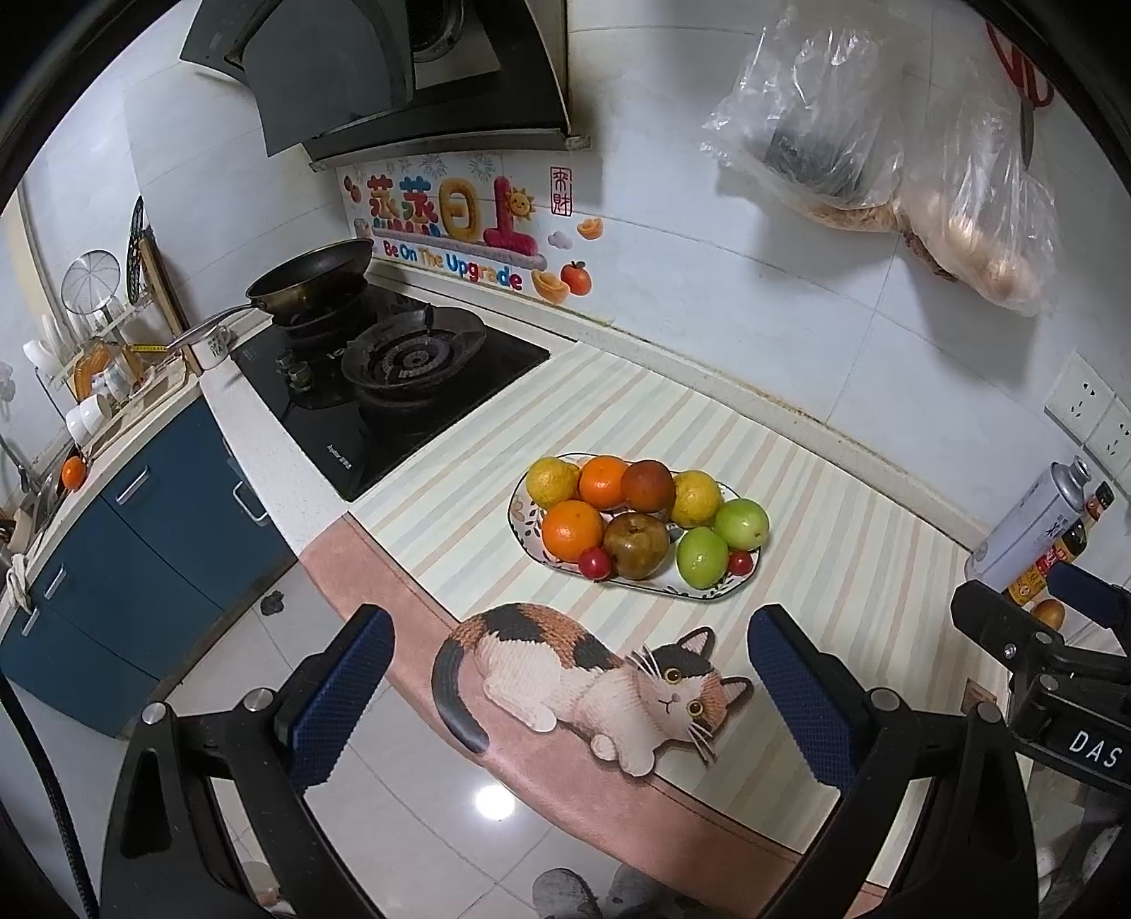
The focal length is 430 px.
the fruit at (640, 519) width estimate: 66 millimeters.
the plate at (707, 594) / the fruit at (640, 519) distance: 102 millimeters.
